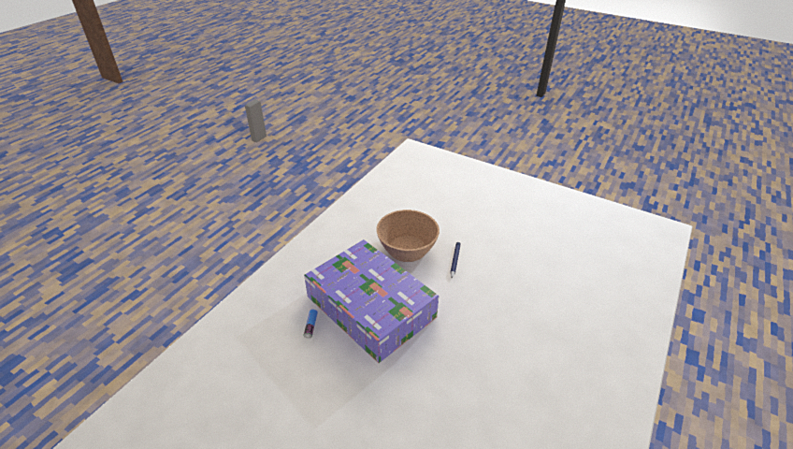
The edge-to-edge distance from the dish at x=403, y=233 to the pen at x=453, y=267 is 0.044 meters.
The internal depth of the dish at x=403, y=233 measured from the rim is 0.048 meters.
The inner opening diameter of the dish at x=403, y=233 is 0.113 meters.
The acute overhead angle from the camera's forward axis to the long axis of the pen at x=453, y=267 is 12 deg.
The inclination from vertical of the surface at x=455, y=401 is 90 deg.
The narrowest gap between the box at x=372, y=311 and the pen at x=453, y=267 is 0.084 meters.
